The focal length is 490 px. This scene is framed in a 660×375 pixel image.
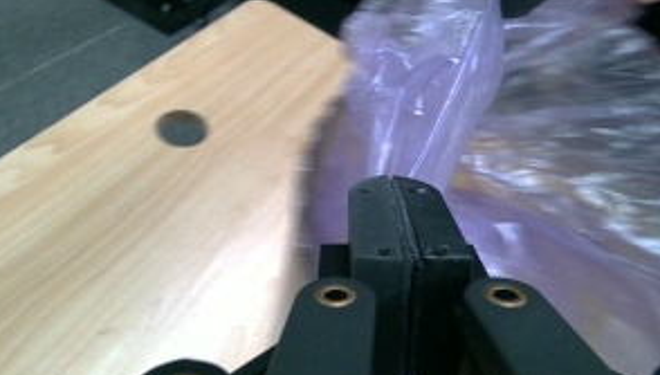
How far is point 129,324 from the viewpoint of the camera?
36.0cm

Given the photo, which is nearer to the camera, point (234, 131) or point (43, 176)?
point (43, 176)

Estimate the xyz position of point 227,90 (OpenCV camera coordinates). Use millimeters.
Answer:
(-109, -104, 529)

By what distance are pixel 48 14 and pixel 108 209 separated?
4.395 feet

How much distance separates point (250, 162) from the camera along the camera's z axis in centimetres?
47.9

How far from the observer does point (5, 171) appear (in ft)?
1.352

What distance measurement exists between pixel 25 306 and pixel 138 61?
1.224 meters

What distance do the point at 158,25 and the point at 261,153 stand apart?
1.239 meters

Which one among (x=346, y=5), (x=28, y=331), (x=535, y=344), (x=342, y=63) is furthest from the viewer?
(x=346, y=5)

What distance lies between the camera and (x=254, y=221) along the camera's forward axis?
440 mm

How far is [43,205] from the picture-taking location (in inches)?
15.80

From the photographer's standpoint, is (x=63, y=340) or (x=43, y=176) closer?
(x=63, y=340)

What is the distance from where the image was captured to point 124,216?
1.354 feet

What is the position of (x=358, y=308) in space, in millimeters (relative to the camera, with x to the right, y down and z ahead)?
(4, 17, 69)

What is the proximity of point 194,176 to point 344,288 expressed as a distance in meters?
0.401

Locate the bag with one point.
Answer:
[591,167]

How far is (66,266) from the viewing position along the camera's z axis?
0.376 metres

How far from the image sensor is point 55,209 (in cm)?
40.2
